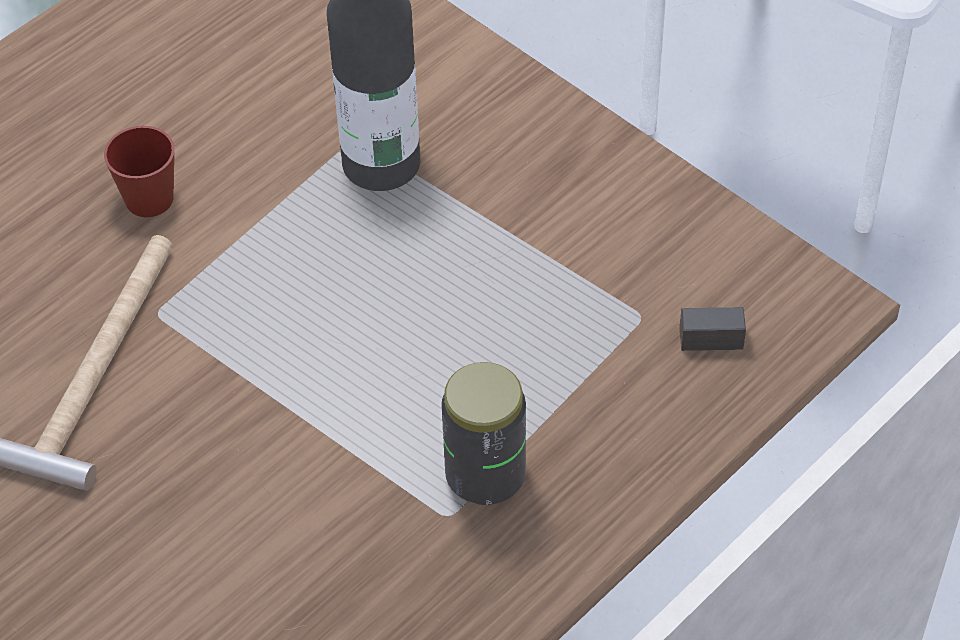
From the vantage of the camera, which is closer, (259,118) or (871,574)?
(871,574)

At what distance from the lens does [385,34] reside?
2.151m

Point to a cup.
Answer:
[142, 169]

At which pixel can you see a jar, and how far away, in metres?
(484,433), 1.985 metres

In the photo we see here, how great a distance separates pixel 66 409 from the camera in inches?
83.91

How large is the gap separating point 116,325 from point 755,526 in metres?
0.716

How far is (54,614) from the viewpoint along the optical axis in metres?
2.017

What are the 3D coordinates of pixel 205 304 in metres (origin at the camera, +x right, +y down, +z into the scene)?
(-0.291, -0.016, 2.242)

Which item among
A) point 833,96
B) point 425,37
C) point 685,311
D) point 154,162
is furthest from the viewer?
point 833,96

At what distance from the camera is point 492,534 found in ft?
6.767

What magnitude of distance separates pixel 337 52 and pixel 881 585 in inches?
32.56

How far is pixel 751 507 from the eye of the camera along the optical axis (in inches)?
114.90

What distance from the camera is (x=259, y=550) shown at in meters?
2.056

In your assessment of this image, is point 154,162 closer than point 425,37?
Yes

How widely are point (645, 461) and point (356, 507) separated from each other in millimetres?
292

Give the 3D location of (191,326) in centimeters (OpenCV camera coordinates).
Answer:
(-30.4, 0.7, 222.5)

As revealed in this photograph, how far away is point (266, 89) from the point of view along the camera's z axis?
243.3 cm

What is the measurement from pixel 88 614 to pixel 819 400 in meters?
1.337

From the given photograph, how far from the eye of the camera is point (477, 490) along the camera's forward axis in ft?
6.749
